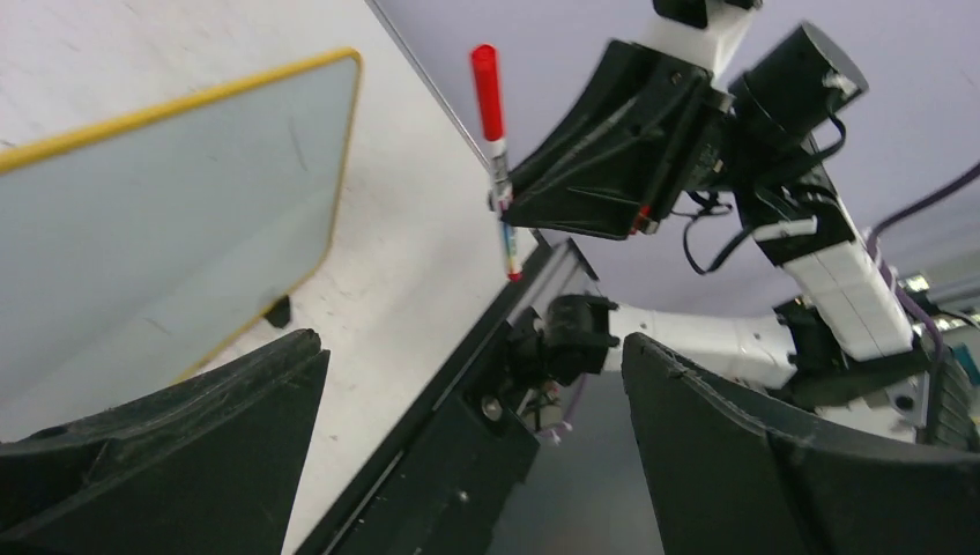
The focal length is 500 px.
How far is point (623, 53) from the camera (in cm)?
28.0
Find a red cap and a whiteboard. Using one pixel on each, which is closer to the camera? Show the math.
Red cap: pixel (484, 52), depth ≈ 20.6 cm
Whiteboard: pixel (168, 207), depth ≈ 25.4 cm
Comparison: 20.6 < 25.4
Closer to the camera: red cap
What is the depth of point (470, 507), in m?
0.511
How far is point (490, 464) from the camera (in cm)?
55.1
